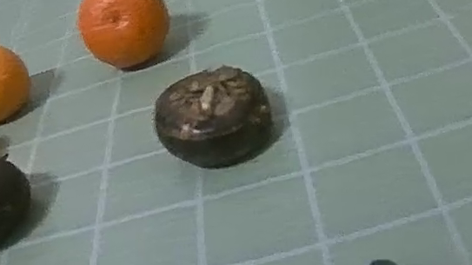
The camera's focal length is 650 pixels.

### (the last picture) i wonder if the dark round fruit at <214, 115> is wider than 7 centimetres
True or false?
false

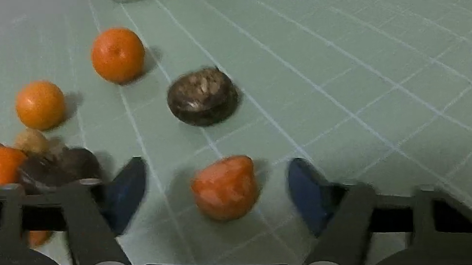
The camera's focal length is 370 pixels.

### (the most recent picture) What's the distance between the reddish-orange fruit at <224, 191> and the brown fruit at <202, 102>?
6.6 centimetres

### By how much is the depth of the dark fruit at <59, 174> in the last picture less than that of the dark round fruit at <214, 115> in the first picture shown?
3.6 centimetres

